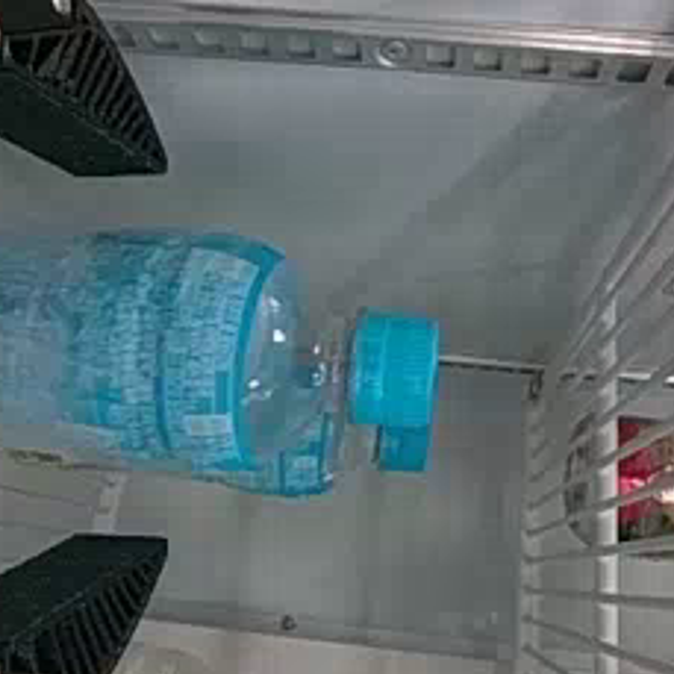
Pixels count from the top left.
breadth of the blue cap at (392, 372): 0.9 inches
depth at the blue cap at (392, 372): 6.4 inches
